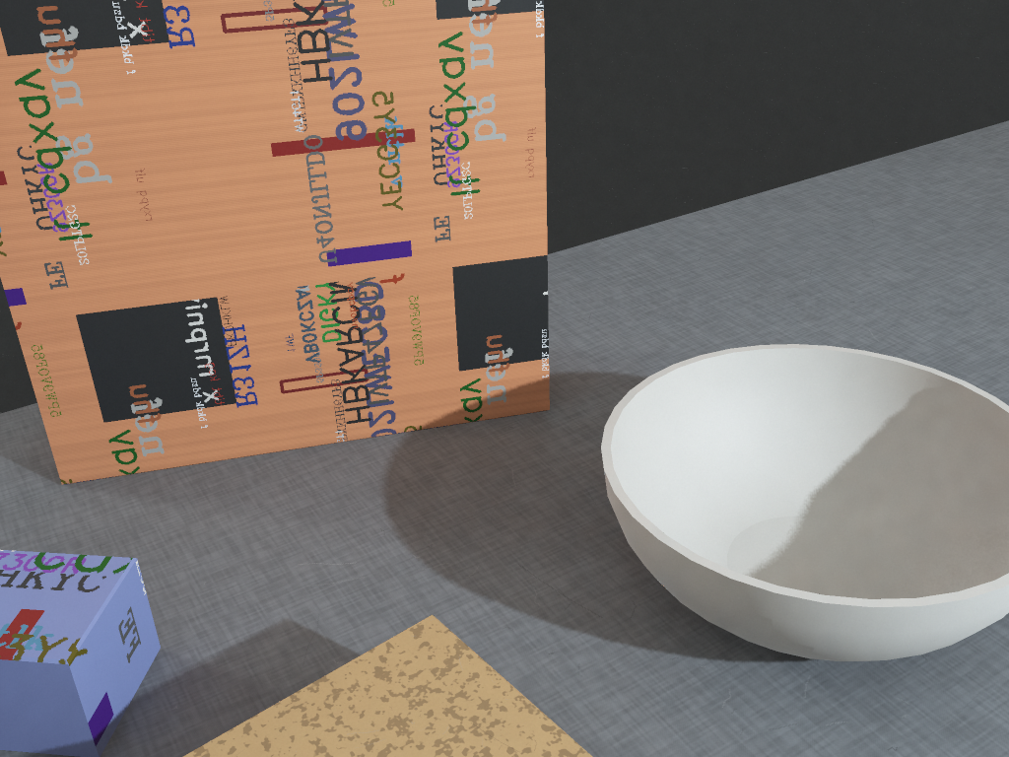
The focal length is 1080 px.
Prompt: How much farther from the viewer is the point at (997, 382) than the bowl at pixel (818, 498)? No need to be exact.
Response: Along the optical axis, the point at (997, 382) is offset behind the bowl at pixel (818, 498) by 73 millimetres.

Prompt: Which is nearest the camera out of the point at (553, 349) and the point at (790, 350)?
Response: Of the point at (553, 349) and the point at (790, 350), the camera is closer to the point at (790, 350).

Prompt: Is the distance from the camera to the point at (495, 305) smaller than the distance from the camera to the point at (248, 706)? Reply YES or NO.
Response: NO

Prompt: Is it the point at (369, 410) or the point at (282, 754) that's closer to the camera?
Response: Of the point at (369, 410) and the point at (282, 754), the shallower in depth is the point at (282, 754).

